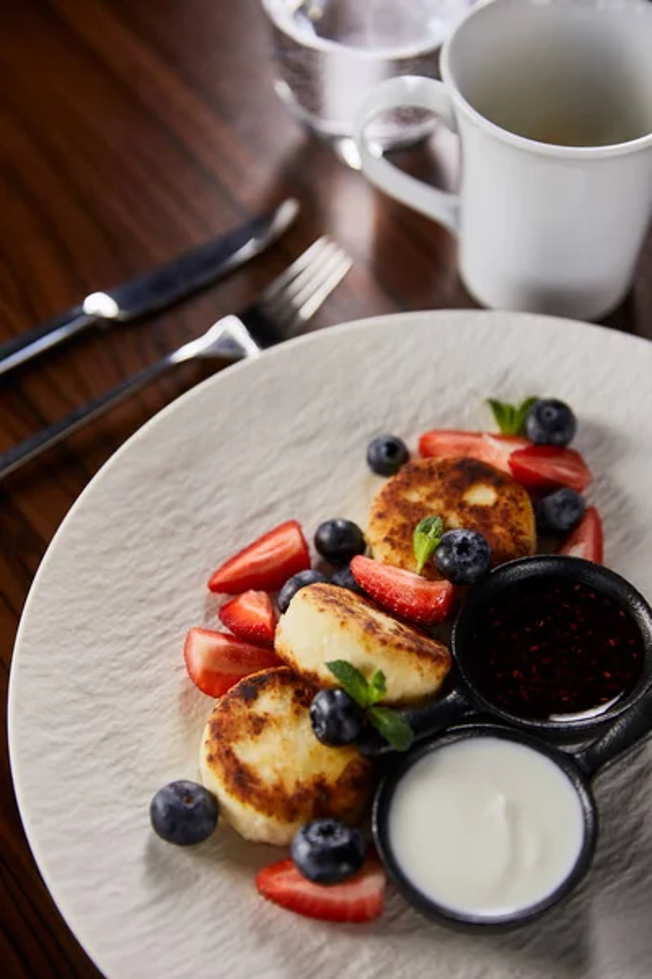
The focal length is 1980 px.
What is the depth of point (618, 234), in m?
0.69
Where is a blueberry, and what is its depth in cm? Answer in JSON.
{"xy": [328, 850], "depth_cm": 55.8}
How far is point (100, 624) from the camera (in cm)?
63.0
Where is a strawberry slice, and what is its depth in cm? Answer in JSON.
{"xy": [323, 896], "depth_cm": 56.3}
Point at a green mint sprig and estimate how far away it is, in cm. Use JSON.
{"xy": [370, 700], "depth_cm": 57.6}
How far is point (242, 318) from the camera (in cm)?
73.6
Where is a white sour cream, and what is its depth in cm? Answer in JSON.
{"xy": [486, 826], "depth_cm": 56.4}
